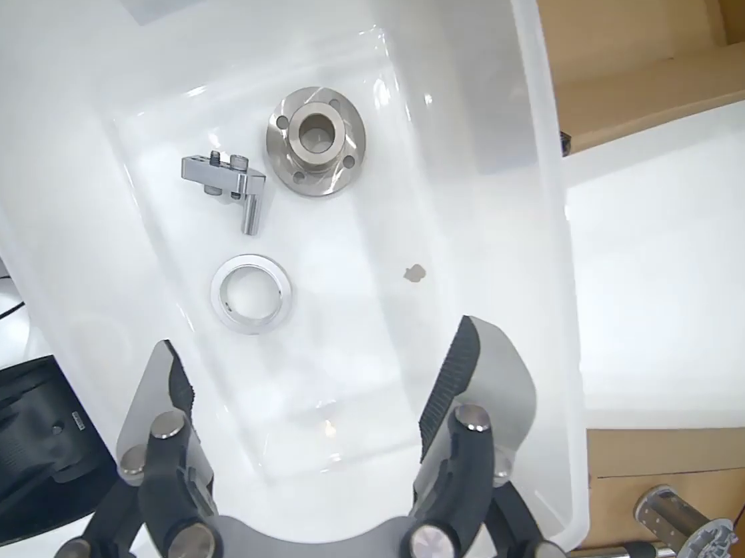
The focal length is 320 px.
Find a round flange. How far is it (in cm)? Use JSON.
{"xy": [317, 131], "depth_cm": 17.7}
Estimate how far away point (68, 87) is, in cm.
17.3
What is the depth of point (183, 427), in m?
0.08
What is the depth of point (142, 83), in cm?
17.8
